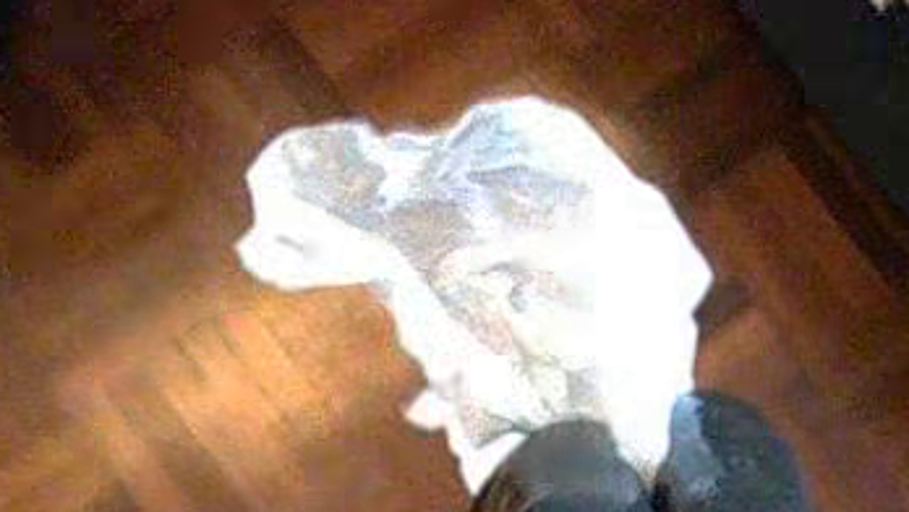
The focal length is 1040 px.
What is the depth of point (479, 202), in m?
0.110
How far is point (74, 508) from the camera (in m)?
0.610
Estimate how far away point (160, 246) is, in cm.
62.5
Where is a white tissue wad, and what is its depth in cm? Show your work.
Location: (539, 278)
Opposite edges: (414, 356), (614, 153)
Apparent size = √((614 - 414)² + (356 - 153)²) = 285 px
True size ≈ 3.0 cm
Depth = focal length × true size / apparent size = 1040 × 3.0 / 285 = 10.9 cm
